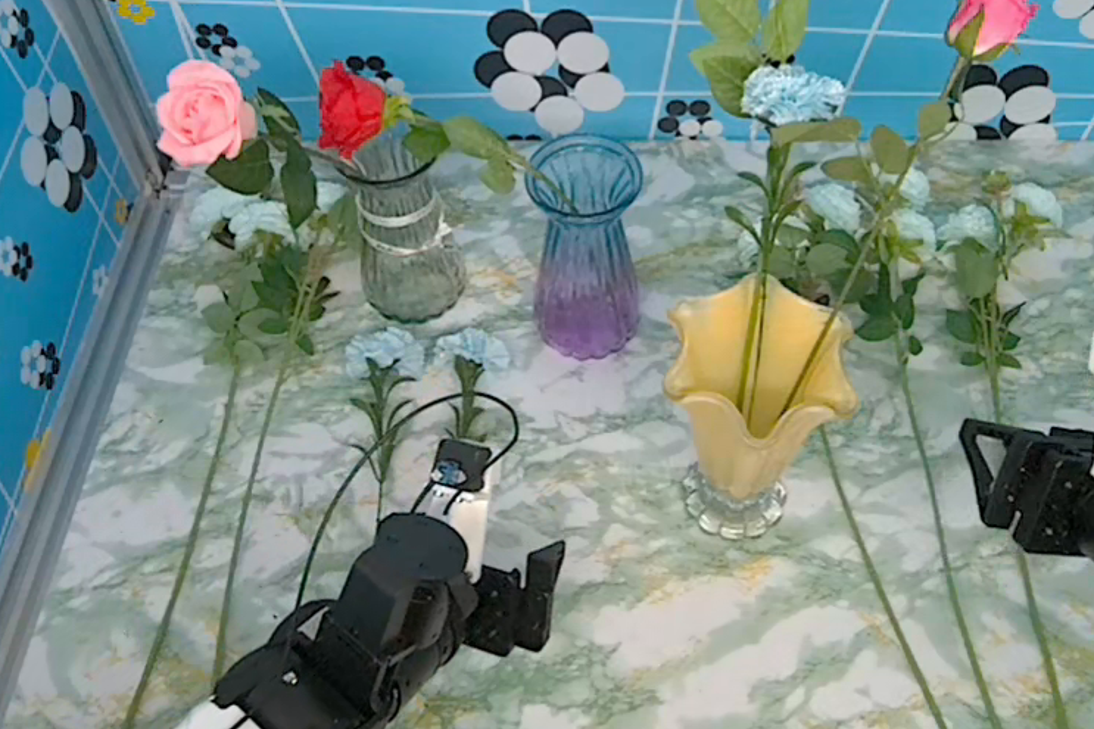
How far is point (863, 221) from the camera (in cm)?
112.0
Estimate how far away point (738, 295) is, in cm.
83.3
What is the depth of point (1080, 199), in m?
1.193
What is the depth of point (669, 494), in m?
0.976
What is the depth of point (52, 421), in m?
1.068
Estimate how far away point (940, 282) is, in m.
1.120
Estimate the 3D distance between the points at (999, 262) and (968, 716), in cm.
45.0
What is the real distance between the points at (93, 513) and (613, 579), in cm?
47.0
